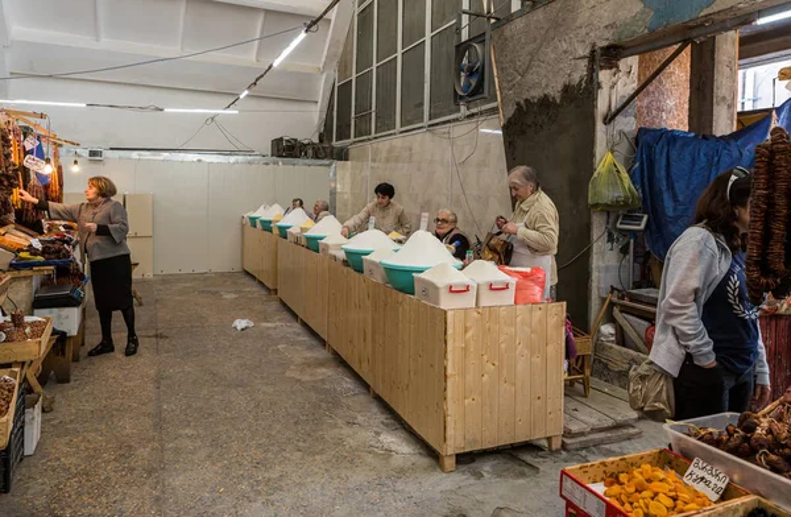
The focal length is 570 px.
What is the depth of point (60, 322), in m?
4.586
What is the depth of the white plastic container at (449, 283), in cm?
318.9
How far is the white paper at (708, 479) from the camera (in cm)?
185.9
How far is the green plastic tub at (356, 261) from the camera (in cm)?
472.7
